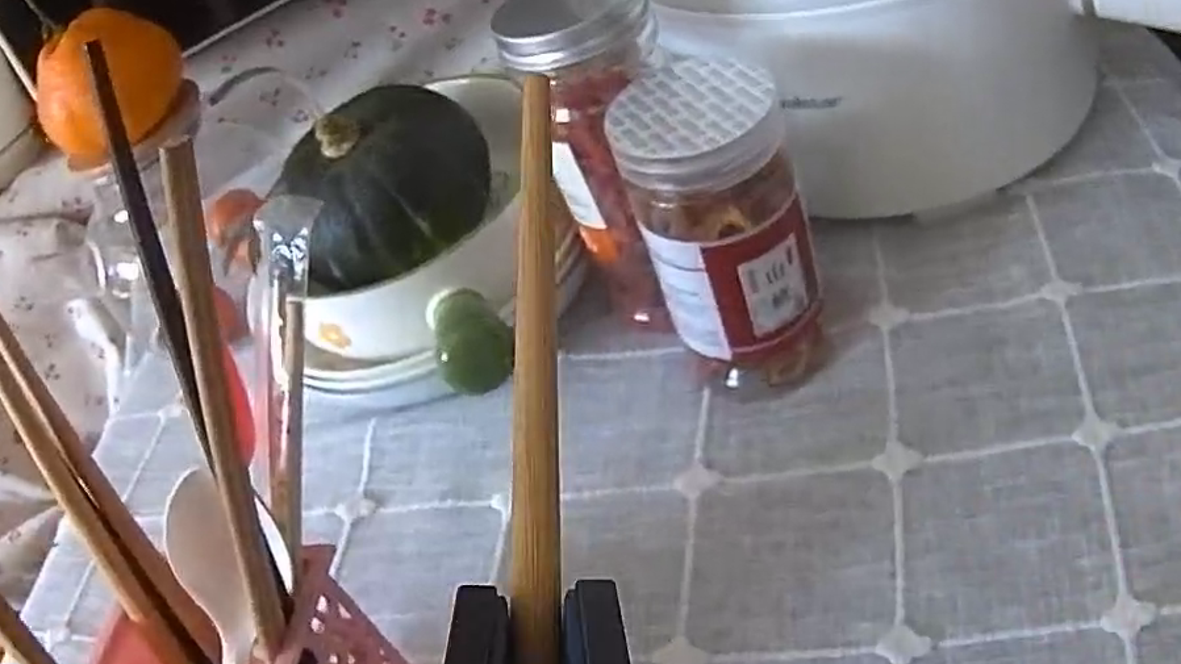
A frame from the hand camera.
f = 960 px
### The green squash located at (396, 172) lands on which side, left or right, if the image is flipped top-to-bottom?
left

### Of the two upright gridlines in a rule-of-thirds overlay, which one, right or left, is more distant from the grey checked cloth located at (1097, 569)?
left

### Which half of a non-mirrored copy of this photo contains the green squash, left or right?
left

